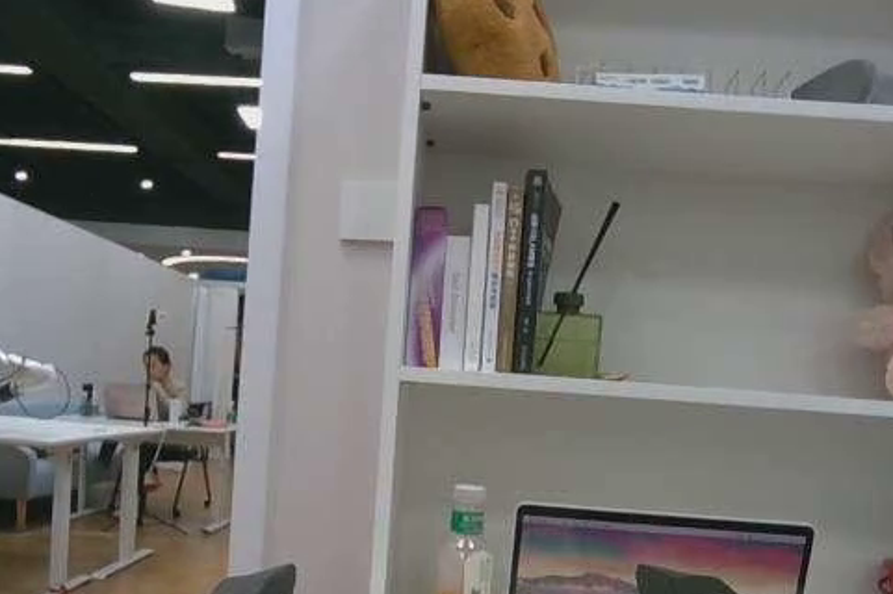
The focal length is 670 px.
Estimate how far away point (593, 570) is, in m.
0.66
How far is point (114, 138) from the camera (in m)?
5.08
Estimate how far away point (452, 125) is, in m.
0.86
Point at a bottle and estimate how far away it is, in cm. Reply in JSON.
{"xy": [466, 563], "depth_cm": 76.2}
